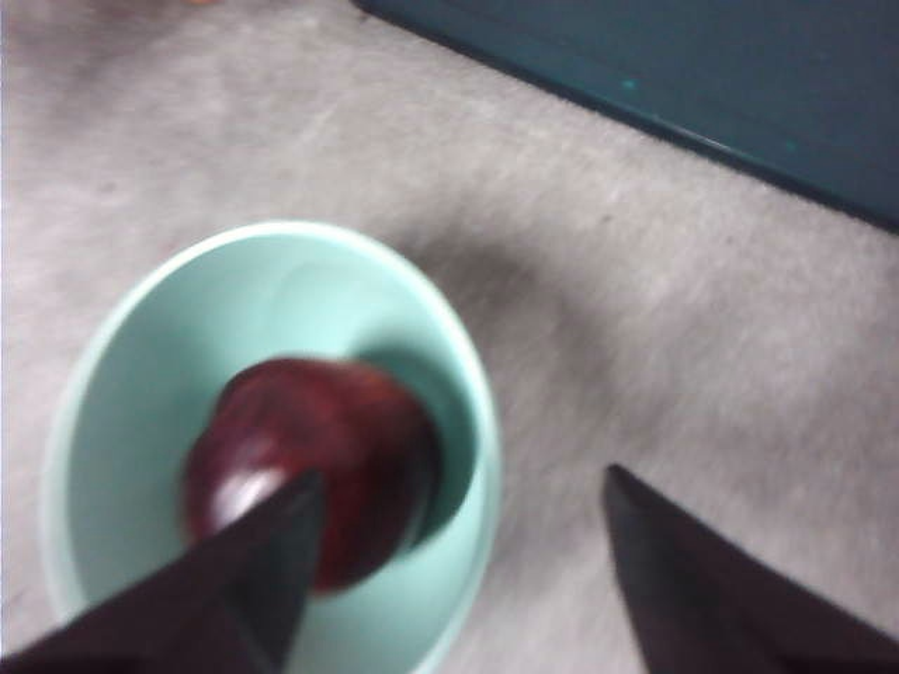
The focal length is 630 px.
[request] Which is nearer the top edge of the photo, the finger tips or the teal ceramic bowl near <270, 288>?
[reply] the teal ceramic bowl near <270, 288>
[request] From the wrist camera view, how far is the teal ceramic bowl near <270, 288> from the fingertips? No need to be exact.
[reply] 9 centimetres
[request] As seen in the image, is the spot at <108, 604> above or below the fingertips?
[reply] below
